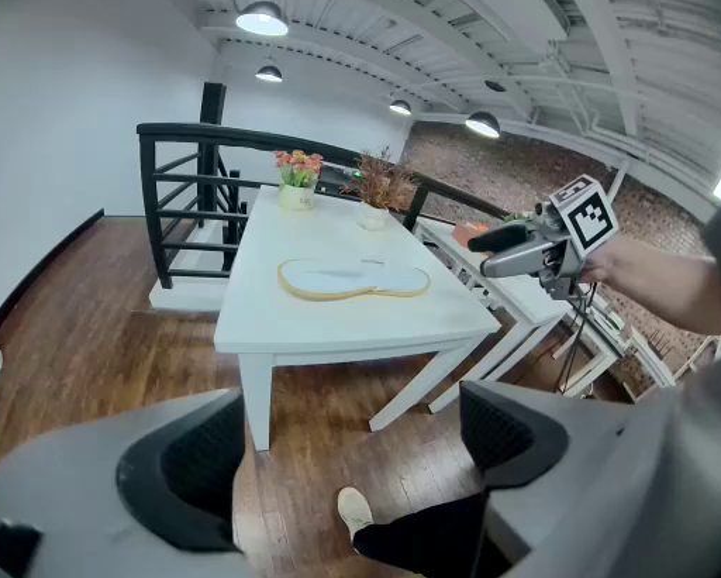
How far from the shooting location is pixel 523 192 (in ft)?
11.700

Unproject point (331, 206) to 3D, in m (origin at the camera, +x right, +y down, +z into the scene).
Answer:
(-0.117, -0.339, 0.835)

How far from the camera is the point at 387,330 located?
14.57 inches

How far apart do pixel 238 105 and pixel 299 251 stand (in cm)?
598.7

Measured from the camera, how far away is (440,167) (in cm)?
566.8

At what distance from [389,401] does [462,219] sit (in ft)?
15.978

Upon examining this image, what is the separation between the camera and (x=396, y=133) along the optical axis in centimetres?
569.0

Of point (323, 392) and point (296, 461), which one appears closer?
point (296, 461)

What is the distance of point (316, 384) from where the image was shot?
1061 millimetres

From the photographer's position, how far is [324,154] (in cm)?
87.1

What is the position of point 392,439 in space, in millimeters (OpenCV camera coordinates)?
(165, 751, 944)

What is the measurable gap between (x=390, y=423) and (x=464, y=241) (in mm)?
1026

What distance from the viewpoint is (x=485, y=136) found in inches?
165.00

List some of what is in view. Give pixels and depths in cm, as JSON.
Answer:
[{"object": "slipper", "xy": [355, 279], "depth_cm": 45.2}]

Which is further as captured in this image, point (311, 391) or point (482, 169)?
point (482, 169)

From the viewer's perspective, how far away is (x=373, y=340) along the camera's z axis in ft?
1.140

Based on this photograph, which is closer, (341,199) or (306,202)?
(306,202)

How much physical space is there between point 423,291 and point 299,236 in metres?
0.349
